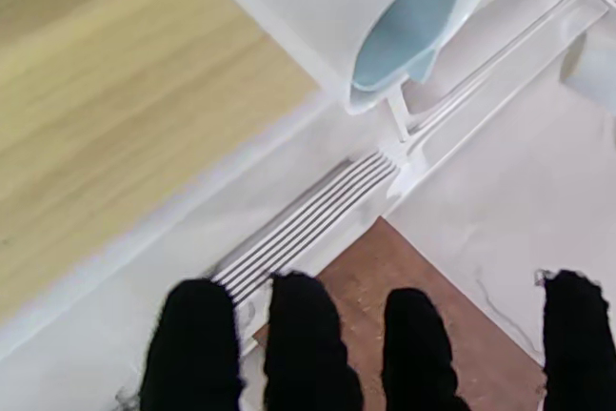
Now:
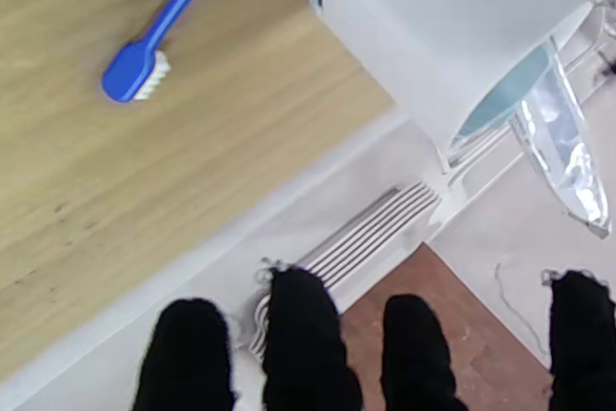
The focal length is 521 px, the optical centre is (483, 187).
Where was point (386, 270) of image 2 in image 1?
[341, 247]
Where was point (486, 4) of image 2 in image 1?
out of view
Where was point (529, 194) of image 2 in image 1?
[498, 160]
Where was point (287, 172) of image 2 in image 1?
[220, 146]
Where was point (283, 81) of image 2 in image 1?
[179, 39]
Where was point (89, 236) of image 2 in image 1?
out of view
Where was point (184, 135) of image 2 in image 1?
[53, 106]
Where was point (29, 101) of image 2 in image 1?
out of view
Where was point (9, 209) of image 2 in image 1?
out of view
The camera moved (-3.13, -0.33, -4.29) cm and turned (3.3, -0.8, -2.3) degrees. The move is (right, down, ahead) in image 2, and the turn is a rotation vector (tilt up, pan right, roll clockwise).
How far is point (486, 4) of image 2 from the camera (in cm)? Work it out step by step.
Match in image 1: out of view, so can't triangulate
Estimated depth ≈ 21.6 cm
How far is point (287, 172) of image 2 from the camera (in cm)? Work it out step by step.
Match in image 1: (220, 146)
Lens distortion: small
Without the rotation = (220, 146) rotated by (-3.3, 0.8, 2.3) degrees = (231, 166)
Disparity in x = 231 - 287 = -56 px
Pixels from centre = 231 - 483 = -252 px
Depth = (focal length × move right - pixels from centre × move ahead) / disparity = (521 × (-3.13) - (-252) × (-4.29)) / (-56) = (-1630.73 - 1081.08) / (-56) = -2711.81 / (-56) = 48.4 cm
